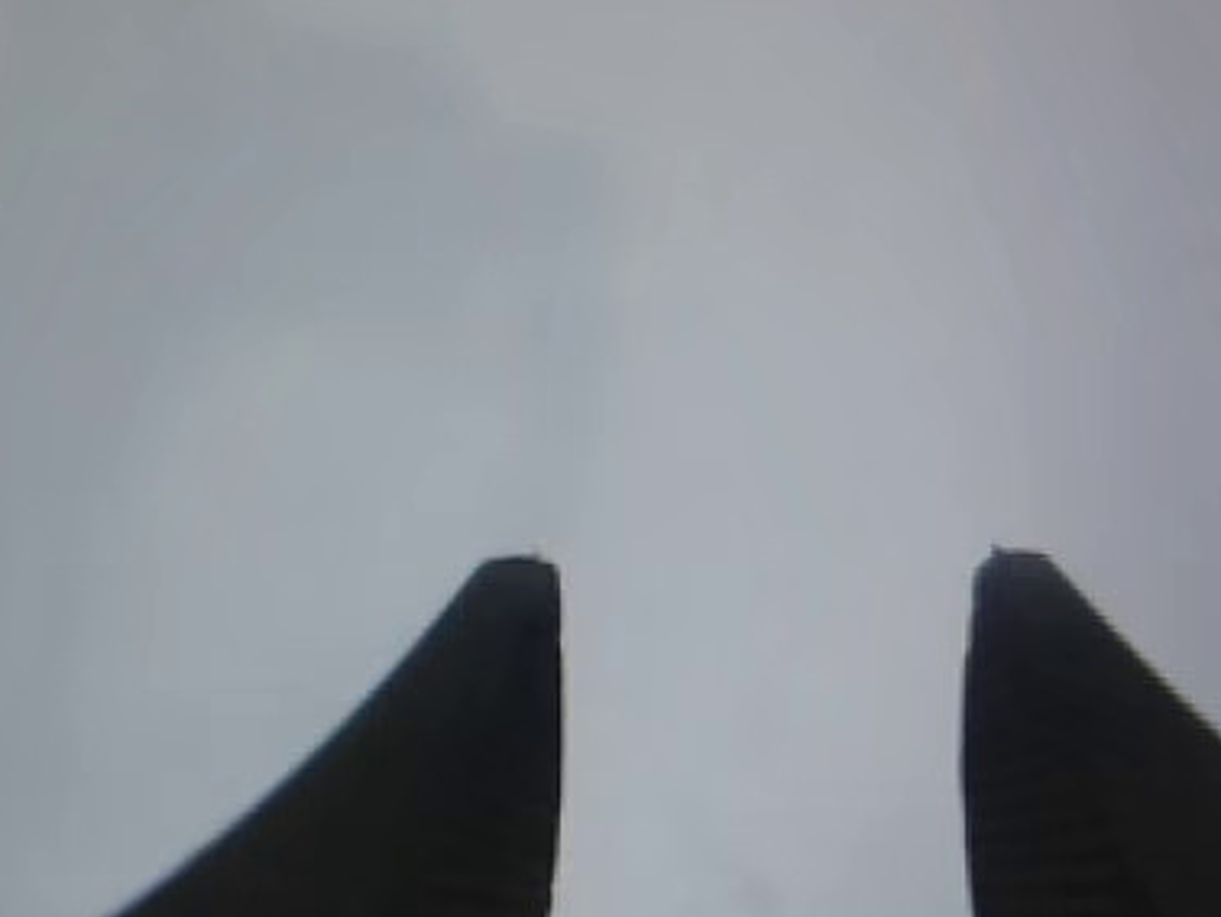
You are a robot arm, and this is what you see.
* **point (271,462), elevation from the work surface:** 0 mm.
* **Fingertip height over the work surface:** 240 mm.
